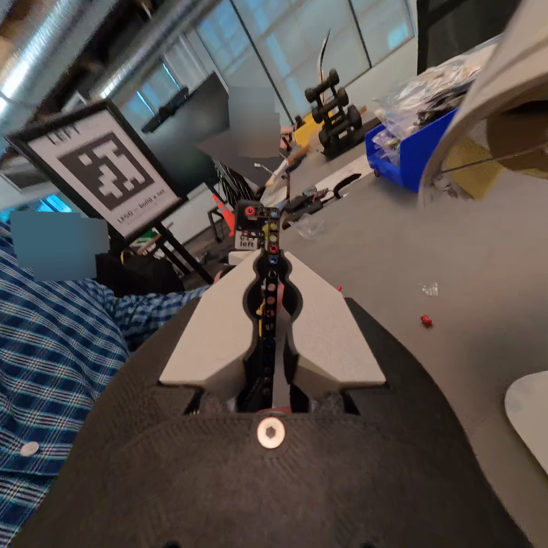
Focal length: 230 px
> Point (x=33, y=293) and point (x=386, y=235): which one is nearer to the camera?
Point (x=33, y=293).
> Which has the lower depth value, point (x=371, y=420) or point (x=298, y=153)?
Point (x=371, y=420).
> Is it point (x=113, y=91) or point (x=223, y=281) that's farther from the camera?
Point (x=113, y=91).
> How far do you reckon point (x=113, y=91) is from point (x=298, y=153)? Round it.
Around 4.06 meters.
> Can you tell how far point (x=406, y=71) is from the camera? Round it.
Around 3.81 meters.
